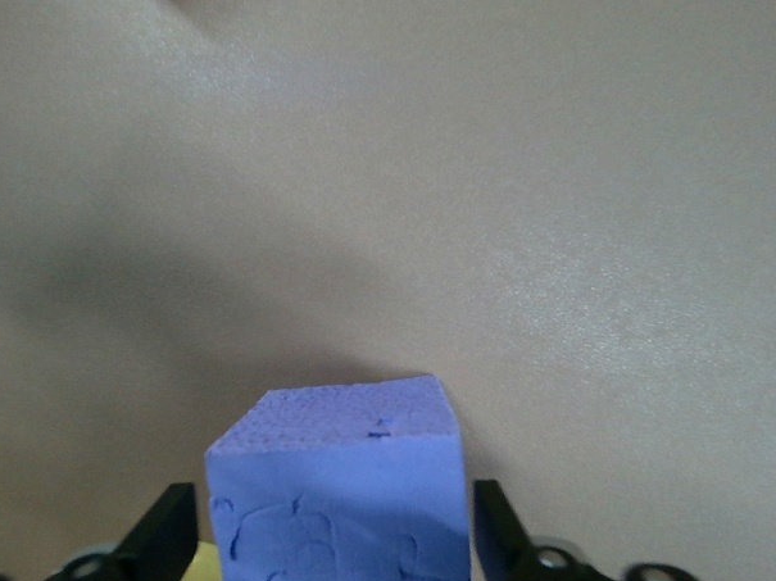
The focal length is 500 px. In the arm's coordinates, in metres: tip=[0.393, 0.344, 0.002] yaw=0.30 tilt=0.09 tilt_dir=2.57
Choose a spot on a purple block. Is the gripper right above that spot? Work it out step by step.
Purple block: pixel (337, 509)
Spot straight below the gripper: (335, 490)
Offset right in the image ≈ 0.006 m
Offset up in the image ≈ 0.017 m (measured parallel to the ground, though from here the point appears below the landing spot)
Image right, in the arm's axes = (cos(yaw), sin(yaw)) = (cos(0.30), sin(0.30)) = (0.955, 0.296)
Image up, in the arm's axes = (-sin(yaw), cos(yaw)) = (-0.296, 0.955)
Move = offset right × image right + offset up × image up = 0.006 × (0.955, 0.296) + 0.017 × (-0.296, 0.955) = (0.001, 0.018) m
Target = tip + move = (0.393, 0.344) + (0.001, 0.018) = (0.394, 0.362) m
Distance to move = √(0.001² + 0.018²) = 0.018 m
Lined up (within 0.02 m)? 0.018 < 0.02, so yes
